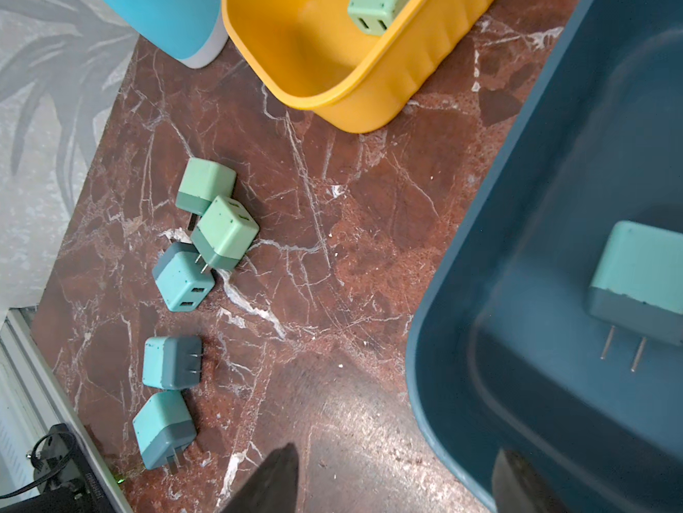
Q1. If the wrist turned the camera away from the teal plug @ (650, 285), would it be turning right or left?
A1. left

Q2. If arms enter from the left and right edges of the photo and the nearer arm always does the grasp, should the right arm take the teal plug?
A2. yes

